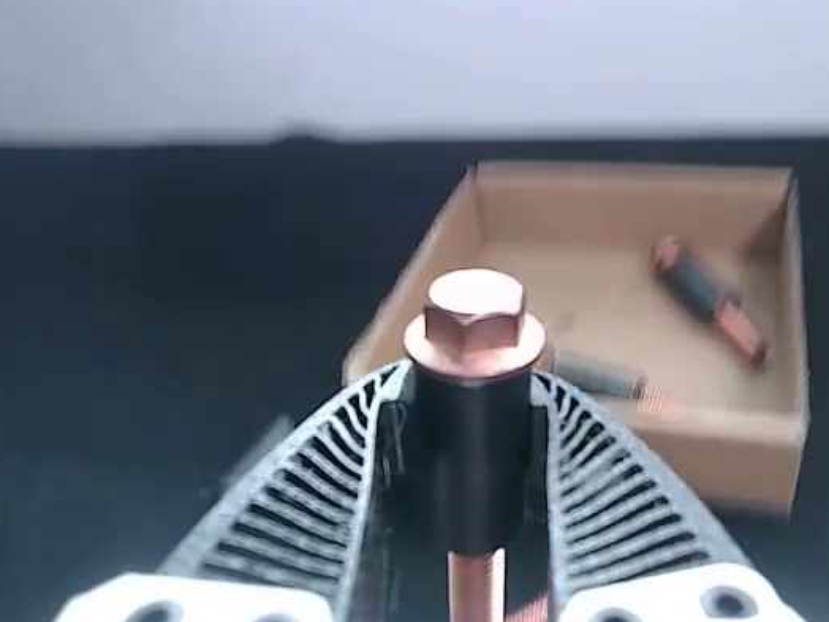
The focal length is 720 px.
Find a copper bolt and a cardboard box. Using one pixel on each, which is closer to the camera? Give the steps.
Copper bolt: at (473, 325), depth: about 10.8 cm
Cardboard box: at (734, 439), depth: about 23.3 cm
Comparison: 10.8 < 23.3
Answer: copper bolt
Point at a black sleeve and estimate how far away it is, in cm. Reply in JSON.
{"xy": [469, 439], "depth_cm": 11.4}
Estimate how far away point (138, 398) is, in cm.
36.8
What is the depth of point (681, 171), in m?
0.47
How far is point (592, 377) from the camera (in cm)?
29.5
